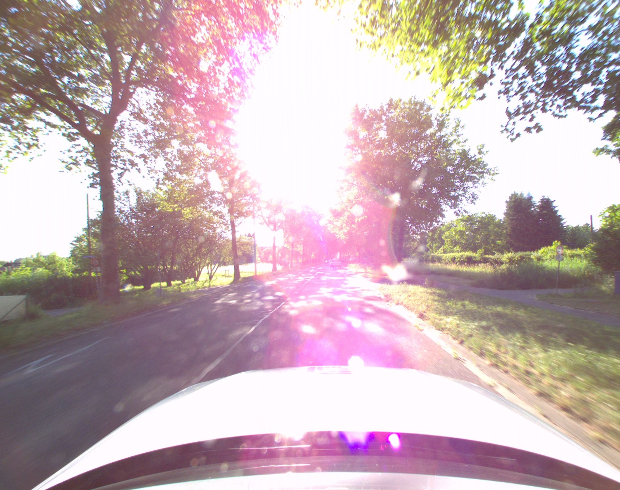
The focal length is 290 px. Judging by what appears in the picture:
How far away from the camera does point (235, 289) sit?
1496 centimetres

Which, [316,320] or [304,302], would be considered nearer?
[316,320]

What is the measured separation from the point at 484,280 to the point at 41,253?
39.1 meters

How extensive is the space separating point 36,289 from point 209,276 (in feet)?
90.1

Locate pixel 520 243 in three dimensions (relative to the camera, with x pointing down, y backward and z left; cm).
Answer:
(-20, -5497, -4243)

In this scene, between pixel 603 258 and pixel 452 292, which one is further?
pixel 603 258

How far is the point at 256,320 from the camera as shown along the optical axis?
7.22m

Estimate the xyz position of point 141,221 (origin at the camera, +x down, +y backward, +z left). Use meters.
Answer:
(-2.03, -27.19, 15.31)

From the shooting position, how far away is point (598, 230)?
48.1 ft

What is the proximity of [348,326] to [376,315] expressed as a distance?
1535mm

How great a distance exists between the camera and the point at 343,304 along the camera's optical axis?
9.41 m

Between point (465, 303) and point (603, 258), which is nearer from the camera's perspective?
point (465, 303)

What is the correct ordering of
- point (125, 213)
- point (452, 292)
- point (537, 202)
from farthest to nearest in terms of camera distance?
point (537, 202)
point (125, 213)
point (452, 292)

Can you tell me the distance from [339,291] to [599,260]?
14.3 meters

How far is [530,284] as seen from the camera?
20.7 m

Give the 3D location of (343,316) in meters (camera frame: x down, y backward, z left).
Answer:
(1.86, -7.37, -0.90)

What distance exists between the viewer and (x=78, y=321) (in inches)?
277

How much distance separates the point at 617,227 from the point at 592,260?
221 centimetres

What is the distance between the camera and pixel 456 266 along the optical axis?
39.2 metres

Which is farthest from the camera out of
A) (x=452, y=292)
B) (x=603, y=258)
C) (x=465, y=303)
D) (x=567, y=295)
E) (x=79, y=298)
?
(x=79, y=298)

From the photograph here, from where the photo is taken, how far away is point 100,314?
313 inches

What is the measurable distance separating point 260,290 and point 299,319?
293 inches

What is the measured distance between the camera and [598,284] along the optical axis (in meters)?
17.3
